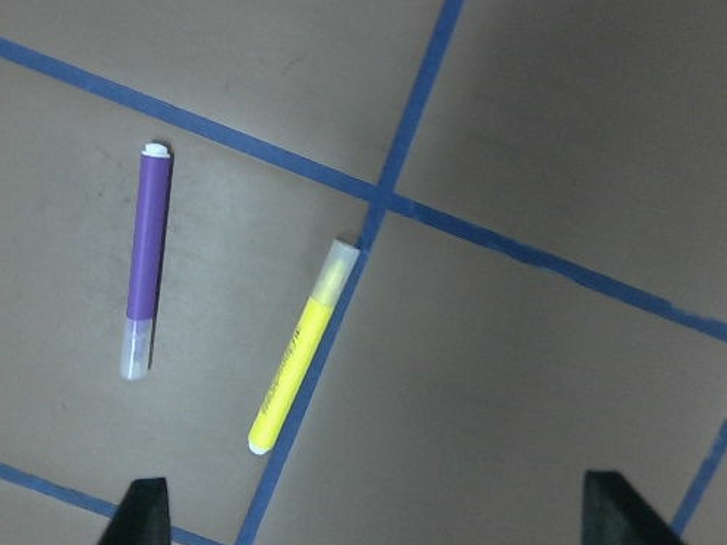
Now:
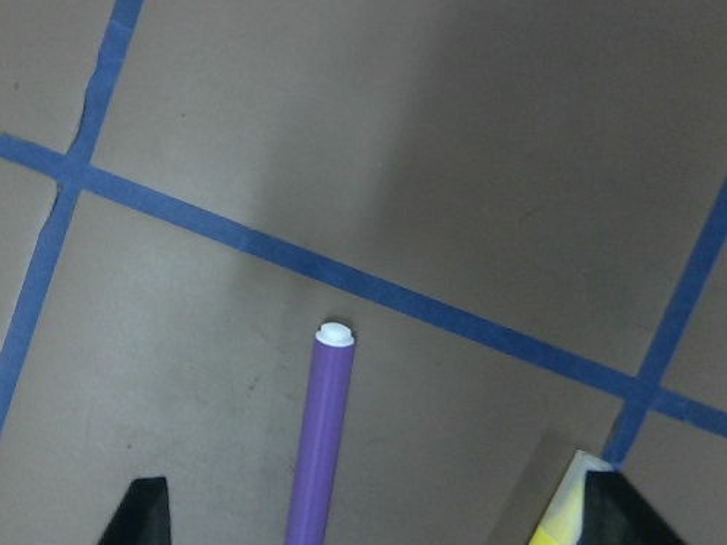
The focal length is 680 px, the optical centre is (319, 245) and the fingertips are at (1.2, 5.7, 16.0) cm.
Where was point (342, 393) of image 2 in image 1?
[162, 192]
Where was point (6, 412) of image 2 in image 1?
out of view
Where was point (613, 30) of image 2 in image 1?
out of view
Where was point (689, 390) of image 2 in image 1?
[415, 195]
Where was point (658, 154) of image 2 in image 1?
[383, 16]
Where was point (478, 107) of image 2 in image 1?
out of view
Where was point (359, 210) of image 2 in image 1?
[172, 61]
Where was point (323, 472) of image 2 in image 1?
[150, 251]
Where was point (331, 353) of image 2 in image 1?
[152, 162]
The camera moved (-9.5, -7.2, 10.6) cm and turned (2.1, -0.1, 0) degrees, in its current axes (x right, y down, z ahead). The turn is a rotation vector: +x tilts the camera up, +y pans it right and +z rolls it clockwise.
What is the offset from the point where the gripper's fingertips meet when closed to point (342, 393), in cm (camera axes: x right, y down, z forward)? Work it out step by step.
Match in image 1: (162, 192)
Lens distortion: small
With the camera's turn undone = (162, 192) rotated by (-2.1, 0.1, 0) degrees = (164, 217)
Disparity in x = 164 - 342 = -178 px
Pixels from centre = 164 - 319 = -155 px
Depth = (focal length * move right - pixels from centre * move ahead) / disparity = (680 * (-9.5) - (-155) * 10.6) / (-178) = (-6460 - (-1643)) / (-178) = -4817 / (-178) = 27.1 cm
Right of the camera = (x - centre x) * depth / focal length = (342 - 319) * 27.1 / 680 = 0.9 cm
Down from the camera = (y - centre y) * depth / focal length = (393 - 245) * 27.1 / 680 = 5.9 cm
Offset = (right, down, depth) - fingertips = (0.9, 5.9, 27.1) - (1.2, 5.7, 16.0) = (-0.3, 0.2, 11.1) cm
If I closed now, would that point be between the fingertips? no
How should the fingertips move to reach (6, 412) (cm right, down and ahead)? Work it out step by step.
Match in image 1: out of view, so can't triangulate
Depth by eye: about 28.0 cm
Right of the camera = (x - centre x) * depth / focal length = (6 - 319) * 28.0 / 680 = -12.9 cm
Down from the camera = (y - centre y) * depth / focal length = (412 - 245) * 28.0 / 680 = 6.9 cm
Offset = (right, down, depth) - fingertips = (-12.9, 6.9, 28.0) - (1.2, 5.7, 16.0) = (-14.1, 1.2, 12.0) cm
If I closed now, would that point be between the fingertips? no
